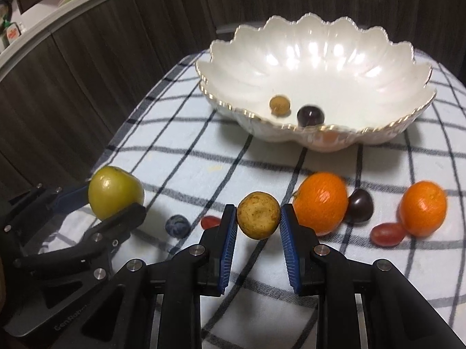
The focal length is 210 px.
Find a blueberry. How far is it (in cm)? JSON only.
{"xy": [177, 224], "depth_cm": 16.0}
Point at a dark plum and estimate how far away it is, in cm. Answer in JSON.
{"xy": [359, 205], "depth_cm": 13.8}
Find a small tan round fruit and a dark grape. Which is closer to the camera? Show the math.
Small tan round fruit: pixel (258, 214), depth ≈ 10.7 cm
Dark grape: pixel (309, 115), depth ≈ 19.8 cm
Compare the depths: 10.7 < 19.8
Closer: small tan round fruit
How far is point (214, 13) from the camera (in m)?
0.668
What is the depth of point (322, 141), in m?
0.147
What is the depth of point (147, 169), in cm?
22.0
